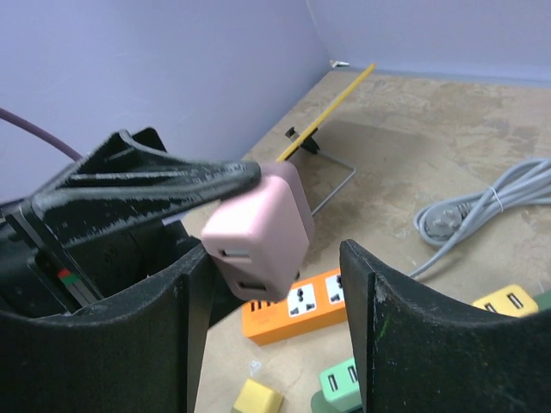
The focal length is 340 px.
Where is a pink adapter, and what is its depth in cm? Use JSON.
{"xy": [256, 236], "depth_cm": 11.5}
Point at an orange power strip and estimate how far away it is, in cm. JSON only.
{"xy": [312, 307], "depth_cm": 37.3}
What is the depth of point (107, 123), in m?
0.553
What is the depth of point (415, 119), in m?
0.529
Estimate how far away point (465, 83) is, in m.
0.528
